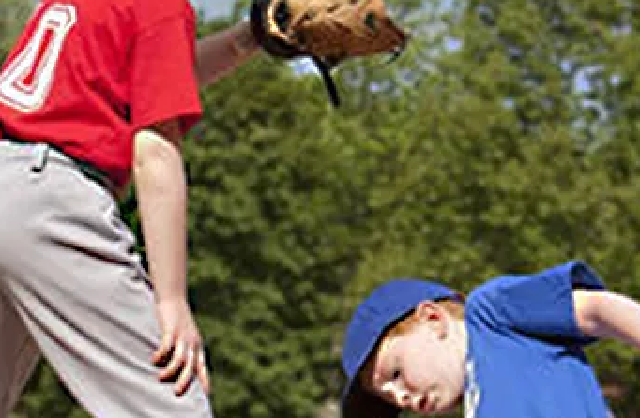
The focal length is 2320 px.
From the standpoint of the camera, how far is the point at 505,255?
49.0 meters

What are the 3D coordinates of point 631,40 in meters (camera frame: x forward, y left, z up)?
(51.57, -6.94, 3.77)

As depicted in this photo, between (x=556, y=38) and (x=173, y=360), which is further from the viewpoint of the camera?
(x=556, y=38)

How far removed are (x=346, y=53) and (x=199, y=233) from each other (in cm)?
4382

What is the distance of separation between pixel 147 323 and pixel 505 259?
143ft

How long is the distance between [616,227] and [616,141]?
10.3 ft

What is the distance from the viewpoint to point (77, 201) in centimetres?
581

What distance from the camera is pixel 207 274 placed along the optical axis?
49.5 metres

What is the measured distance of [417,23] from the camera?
57.5 m

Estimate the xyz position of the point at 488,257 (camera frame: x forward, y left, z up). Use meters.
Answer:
(48.91, -3.56, -1.03)

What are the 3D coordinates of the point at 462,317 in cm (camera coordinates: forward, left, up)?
(639, -39, -30)

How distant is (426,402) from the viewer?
628 centimetres

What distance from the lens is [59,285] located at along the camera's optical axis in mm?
5770

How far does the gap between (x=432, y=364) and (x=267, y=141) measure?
147ft

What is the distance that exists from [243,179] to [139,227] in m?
44.0

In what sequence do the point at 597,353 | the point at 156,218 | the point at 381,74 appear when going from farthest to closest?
the point at 381,74 → the point at 597,353 → the point at 156,218

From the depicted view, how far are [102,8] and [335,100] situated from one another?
2.25 feet

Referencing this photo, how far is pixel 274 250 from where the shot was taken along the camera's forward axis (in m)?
50.5

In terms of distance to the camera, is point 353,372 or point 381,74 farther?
point 381,74

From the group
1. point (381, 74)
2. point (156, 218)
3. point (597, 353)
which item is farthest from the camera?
point (381, 74)

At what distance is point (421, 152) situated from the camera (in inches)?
1976

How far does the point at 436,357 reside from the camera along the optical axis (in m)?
6.26

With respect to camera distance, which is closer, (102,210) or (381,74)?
(102,210)
